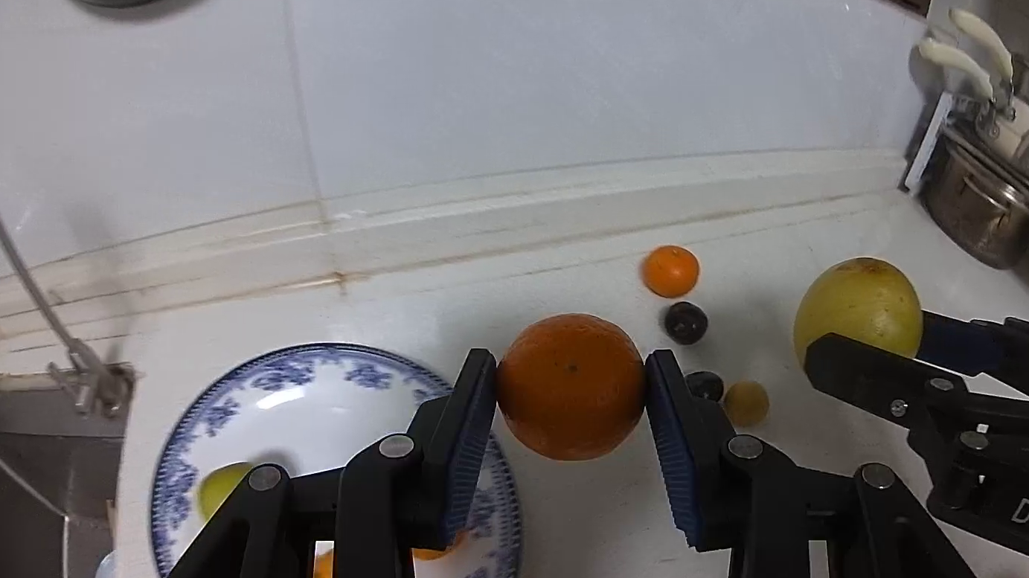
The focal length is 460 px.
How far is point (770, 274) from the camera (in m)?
0.38
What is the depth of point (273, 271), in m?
0.29
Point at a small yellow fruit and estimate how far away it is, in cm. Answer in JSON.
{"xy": [747, 401], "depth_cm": 24.8}
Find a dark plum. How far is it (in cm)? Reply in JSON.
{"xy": [684, 320], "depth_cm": 29.5}
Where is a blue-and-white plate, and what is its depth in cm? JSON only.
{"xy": [353, 379], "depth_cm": 24.6}
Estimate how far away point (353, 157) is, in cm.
28.4
